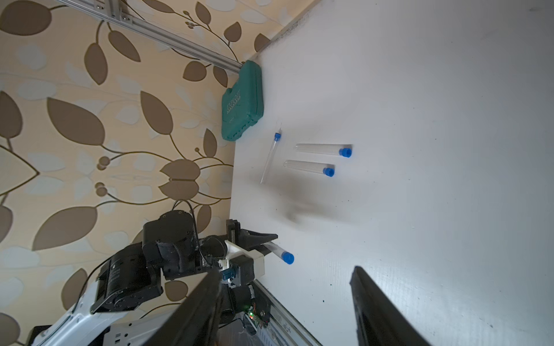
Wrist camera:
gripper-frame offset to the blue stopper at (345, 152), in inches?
4.5 in right; 1.8 in down; 10.8 in forward
